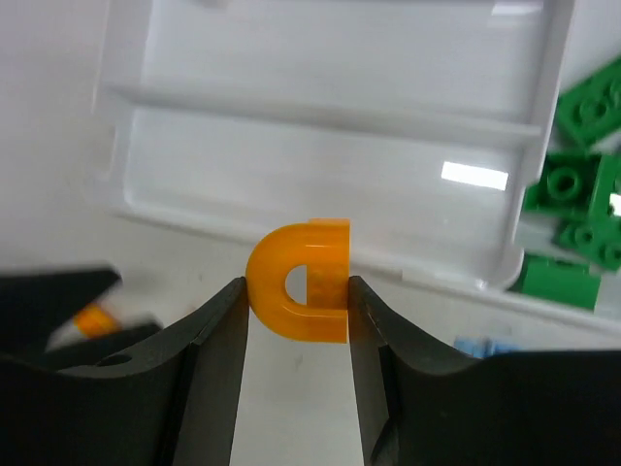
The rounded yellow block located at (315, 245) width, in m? 0.037m.
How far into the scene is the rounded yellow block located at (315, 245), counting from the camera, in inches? 5.5in.
